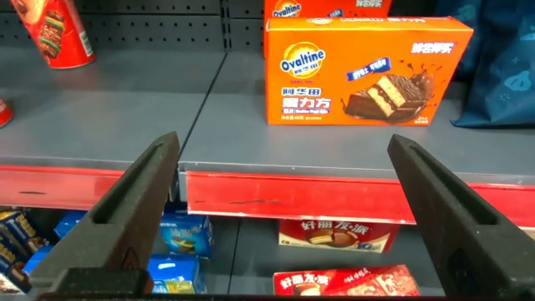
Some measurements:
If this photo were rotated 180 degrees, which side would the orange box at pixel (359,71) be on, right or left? left
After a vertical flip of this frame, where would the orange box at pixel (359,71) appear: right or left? right
